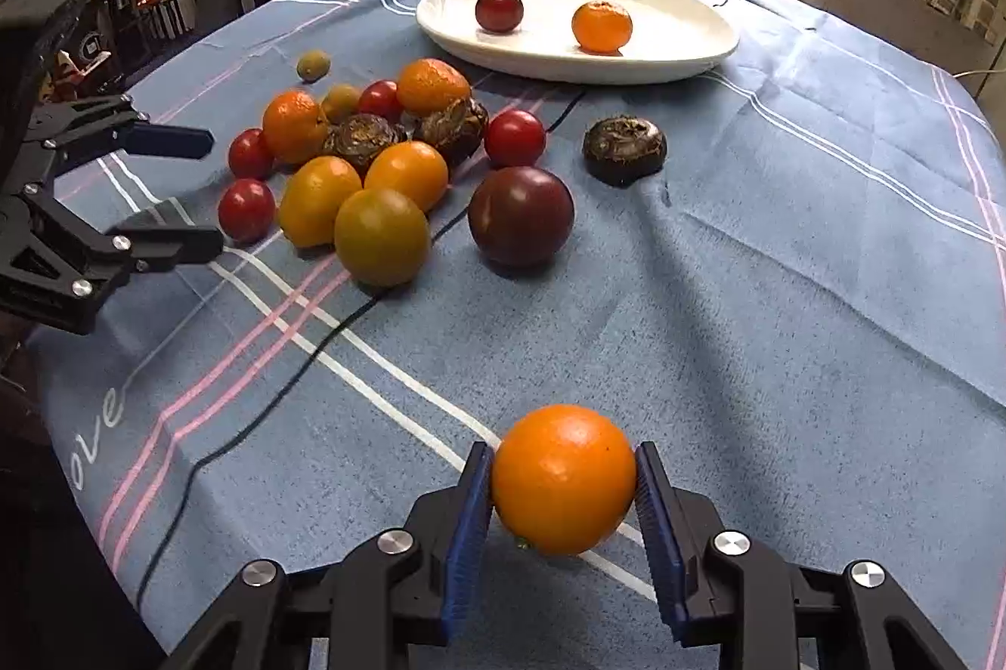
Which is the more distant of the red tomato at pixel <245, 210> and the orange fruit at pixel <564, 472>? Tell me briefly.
The red tomato is further.
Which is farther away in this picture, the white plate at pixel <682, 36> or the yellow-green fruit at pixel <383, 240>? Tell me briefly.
The white plate, I'd say.
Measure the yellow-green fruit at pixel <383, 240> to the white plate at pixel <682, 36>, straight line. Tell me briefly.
About 32.5 centimeters, straight-line.
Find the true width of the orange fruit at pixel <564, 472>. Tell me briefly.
3.6 centimeters, roughly.
